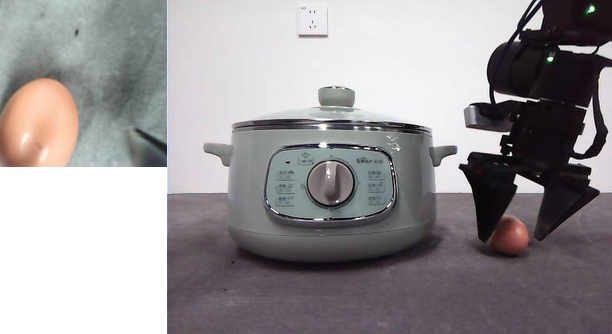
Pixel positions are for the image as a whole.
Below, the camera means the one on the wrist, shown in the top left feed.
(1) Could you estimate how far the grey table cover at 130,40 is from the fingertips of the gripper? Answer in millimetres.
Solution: About 73 mm.
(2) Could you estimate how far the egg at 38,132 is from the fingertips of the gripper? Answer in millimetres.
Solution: About 20 mm.
